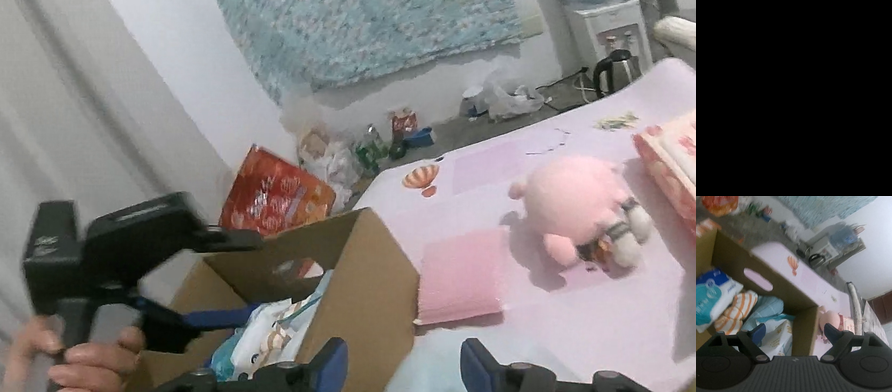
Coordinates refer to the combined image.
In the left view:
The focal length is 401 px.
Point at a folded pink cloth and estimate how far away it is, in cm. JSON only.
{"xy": [460, 275], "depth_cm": 38.4}
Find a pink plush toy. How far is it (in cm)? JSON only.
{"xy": [573, 206], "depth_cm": 32.2}
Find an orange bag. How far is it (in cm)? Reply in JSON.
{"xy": [275, 195], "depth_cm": 153.4}
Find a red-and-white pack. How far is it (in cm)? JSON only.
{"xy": [685, 169], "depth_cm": 29.1}
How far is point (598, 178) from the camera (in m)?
0.328
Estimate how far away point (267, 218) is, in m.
1.531
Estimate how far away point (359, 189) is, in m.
1.727
